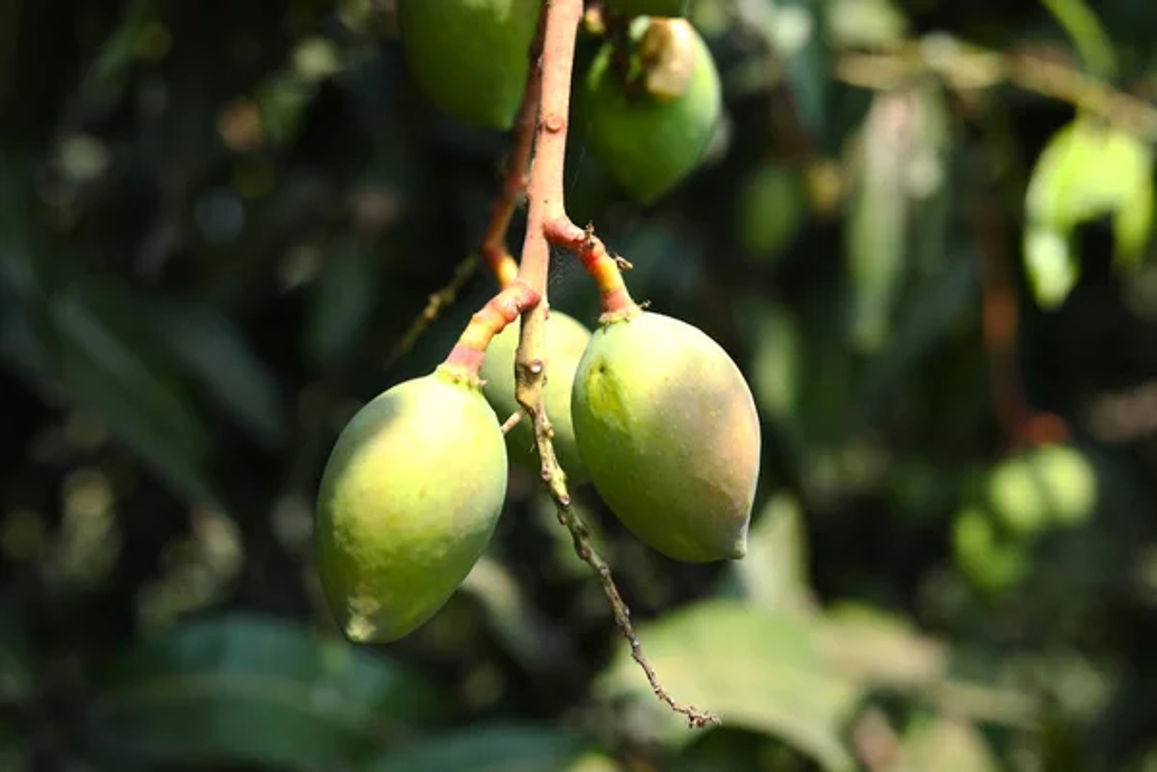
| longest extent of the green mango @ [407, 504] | 8.1 centimeters |
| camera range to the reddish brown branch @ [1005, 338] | 127.4 centimeters |
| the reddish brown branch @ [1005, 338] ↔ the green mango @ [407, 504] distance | 72.1 centimeters |
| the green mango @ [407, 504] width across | 5.1 centimeters |
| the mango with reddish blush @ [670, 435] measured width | 5.3 centimeters |
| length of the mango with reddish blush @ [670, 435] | 7.6 centimeters |
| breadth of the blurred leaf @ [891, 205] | 4.7 centimeters |
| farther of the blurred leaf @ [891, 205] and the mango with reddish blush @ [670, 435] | the blurred leaf |
